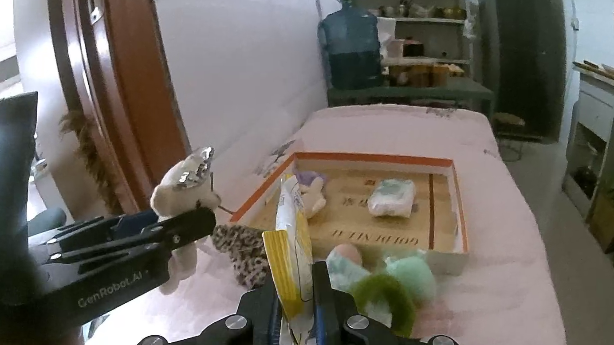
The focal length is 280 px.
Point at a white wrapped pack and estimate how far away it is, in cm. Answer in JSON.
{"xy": [393, 198], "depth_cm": 33.9}
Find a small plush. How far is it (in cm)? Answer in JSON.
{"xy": [311, 191], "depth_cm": 37.7}
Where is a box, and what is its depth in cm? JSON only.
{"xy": [456, 205], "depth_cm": 33.8}
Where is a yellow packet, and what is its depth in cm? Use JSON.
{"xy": [291, 245], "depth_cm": 10.7}
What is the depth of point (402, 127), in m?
0.659
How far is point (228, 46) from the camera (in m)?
0.493
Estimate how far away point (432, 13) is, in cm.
164.4
